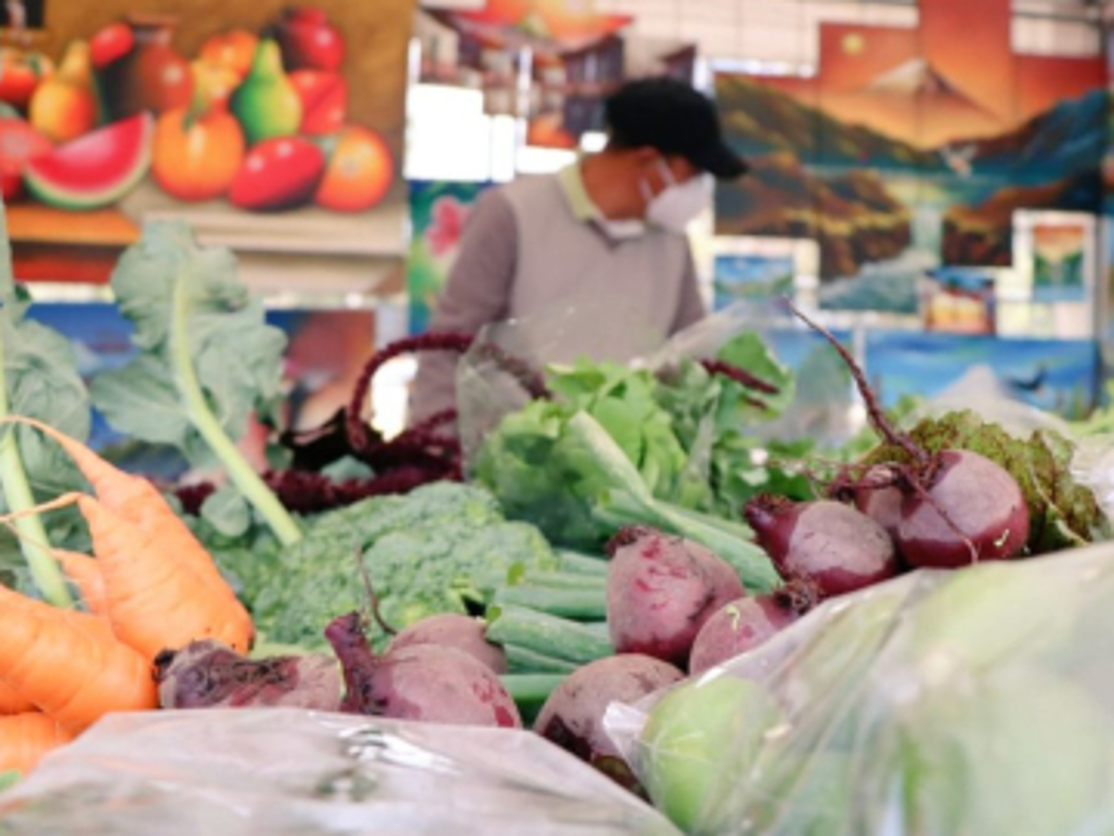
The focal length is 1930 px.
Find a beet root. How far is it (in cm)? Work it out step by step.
Position in the image: (419, 682)
Edge pixels: (329, 642), (518, 713)
Apparent size = sqrt((518 - 329)^2 + (713 - 642)^2) = 202 px
Physical size ≈ 10.1 cm
Depth = focal length * physical size / apparent size = 1930 * 10.1 / 202 = 96.5 cm
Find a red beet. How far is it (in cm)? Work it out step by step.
Position in the image: (932, 493)
Edge pixels: (793, 311), (1016, 555)
Apparent size = sqrt((1016 - 793)^2 + (555 - 311)^2) = 331 px
Physical size ≈ 17.3 cm
Depth = focal length * physical size / apparent size = 1930 * 17.3 / 331 = 100.9 cm
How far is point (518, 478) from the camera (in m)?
1.47
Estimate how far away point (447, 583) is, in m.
1.31
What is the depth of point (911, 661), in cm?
82.9
